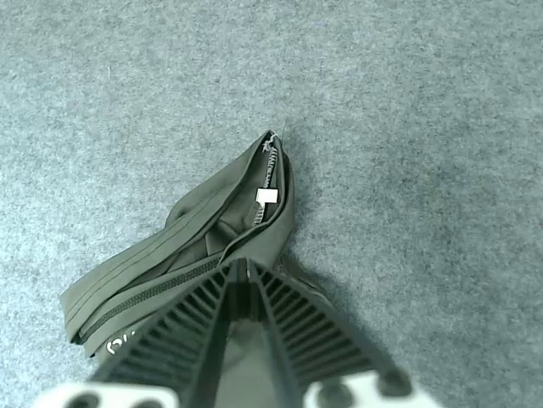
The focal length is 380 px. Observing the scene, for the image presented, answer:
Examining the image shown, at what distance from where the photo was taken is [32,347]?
338mm

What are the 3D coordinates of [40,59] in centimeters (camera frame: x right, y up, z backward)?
(-24.1, 15.2, -40.2)

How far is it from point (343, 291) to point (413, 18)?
0.835 ft

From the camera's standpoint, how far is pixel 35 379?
0.332 m

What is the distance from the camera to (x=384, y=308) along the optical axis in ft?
0.988

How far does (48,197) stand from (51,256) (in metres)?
0.057

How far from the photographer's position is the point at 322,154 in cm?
33.6

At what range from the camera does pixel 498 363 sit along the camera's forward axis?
0.925ft

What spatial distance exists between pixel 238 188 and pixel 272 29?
0.578 feet

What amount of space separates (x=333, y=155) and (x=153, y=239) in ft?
0.542

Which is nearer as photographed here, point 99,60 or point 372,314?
point 372,314

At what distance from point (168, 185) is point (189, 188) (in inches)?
0.81

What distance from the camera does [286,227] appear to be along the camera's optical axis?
0.281 meters

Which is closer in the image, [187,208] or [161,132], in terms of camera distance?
[187,208]

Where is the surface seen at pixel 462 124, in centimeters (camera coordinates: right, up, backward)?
(16.2, 6.7, -32.4)

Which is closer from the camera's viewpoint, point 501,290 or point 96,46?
point 501,290

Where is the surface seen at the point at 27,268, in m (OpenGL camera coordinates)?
(-0.224, -0.058, -0.354)

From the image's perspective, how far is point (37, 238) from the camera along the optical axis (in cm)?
35.9

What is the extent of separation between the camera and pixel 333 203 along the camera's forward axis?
0.325 metres

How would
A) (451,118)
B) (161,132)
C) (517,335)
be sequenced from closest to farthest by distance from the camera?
(517,335), (451,118), (161,132)

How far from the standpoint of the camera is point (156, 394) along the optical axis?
0.238 feet

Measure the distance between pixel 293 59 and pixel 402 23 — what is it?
0.342 ft

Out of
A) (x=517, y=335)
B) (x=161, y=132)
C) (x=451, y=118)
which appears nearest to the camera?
(x=517, y=335)
